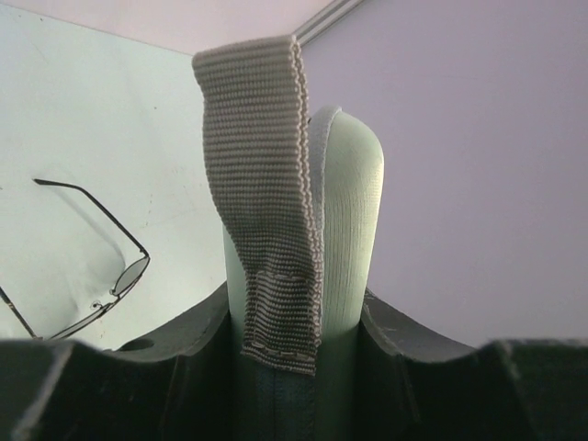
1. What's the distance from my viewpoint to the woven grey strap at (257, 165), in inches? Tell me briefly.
The distance between the lens and the woven grey strap at (257, 165) is 3.0 in.
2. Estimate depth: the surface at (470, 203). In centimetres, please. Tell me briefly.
The surface at (470, 203) appears at a camera distance of 69.0 cm.
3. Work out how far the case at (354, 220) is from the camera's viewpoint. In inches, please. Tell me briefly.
Looking through the camera, the case at (354, 220) is about 3.4 in away.
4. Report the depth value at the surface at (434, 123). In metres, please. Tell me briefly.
Looking through the camera, the surface at (434, 123) is about 0.692 m away.
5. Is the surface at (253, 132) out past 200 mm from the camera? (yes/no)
no
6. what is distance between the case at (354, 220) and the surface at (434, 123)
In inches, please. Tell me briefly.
Measured in 3D, the distance from the case at (354, 220) to the surface at (434, 123) is 26.9 in.
